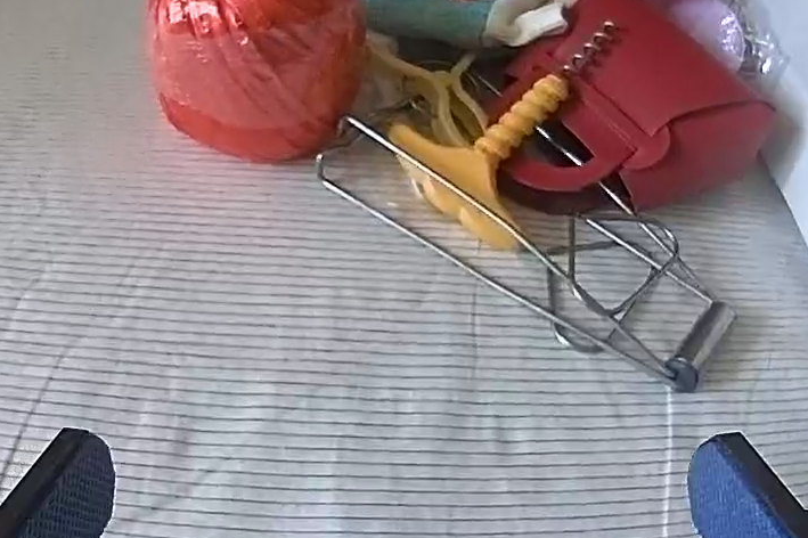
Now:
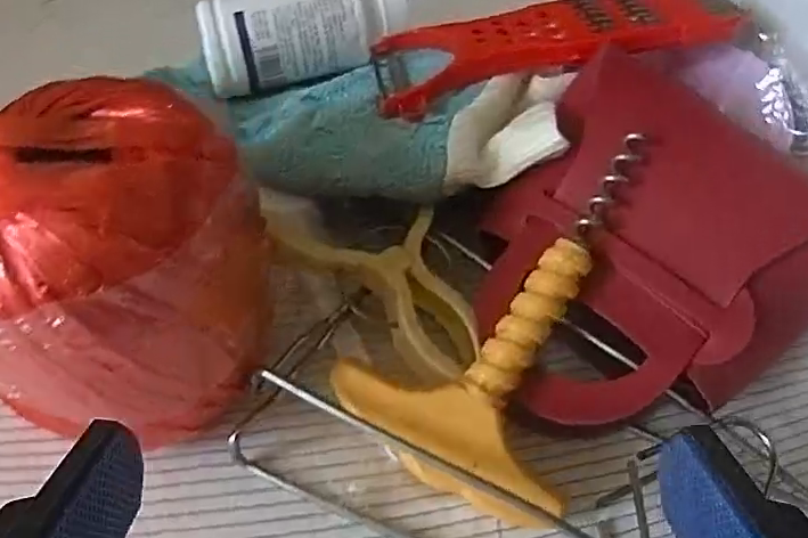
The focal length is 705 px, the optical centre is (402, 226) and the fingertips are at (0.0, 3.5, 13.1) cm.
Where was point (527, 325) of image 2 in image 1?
[519, 119]
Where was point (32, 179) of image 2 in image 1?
out of view
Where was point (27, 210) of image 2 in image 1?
out of view
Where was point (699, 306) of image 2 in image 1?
[633, 131]
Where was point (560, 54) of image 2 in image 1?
out of view
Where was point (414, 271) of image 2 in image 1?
[453, 88]
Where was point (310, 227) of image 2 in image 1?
[390, 51]
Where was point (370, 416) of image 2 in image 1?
[411, 152]
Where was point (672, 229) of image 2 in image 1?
[624, 83]
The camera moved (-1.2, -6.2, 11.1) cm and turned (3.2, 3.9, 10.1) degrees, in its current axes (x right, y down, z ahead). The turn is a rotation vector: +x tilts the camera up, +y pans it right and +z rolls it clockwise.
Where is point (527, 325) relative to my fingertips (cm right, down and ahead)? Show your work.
Same point in image 1: (519, 119)
Lens distortion: small
Without the rotation = (519, 119) rotated by (-3.2, -3.9, -10.1) degrees = (453, 145)
Disparity in y = 145 − 325 = -180 px
Pixels from centre = 145 − 226 = -81 px
Depth = (focal length × move down − pixels from centre × move ahead) ÷ disparity = (705 × (-6.2) − (-81) × 11.1) ÷ (-180) = (-4371 − (-899.1)) ÷ (-180) = -3471.9 ÷ (-180) = 19.3 cm
Right of the camera = (x − centre x) × depth ÷ focal length = (527 − 402) × 19.3 ÷ 705 = 3.4 cm
Down from the camera = (y − centre y) × depth ÷ focal length = (325 − 226) × 19.3 ÷ 705 = 2.7 cm
From the fingertips = (right, down, depth) − fingertips = (3.4, 2.7, 19.3) − (0.0, 3.5, 13.1) = (3.4, -0.8, 6.2) cm
Would the fingertips close on that exact spot? no
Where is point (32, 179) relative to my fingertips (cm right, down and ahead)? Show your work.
Same point in image 1: out of view, so can't triangulate
Depth ≈ 14.2 cm
Right of the camera ≈ -8.3 cm
Down from the camera ≈ -1.1 cm
From the fingertips = (right, down, depth) − fingertips = (-8.3, -1.1, 14.2) − (0.0, 3.5, 13.1) = (-8.3, -4.6, 1.1) cm
Would the fingertips close on that exact spot? no
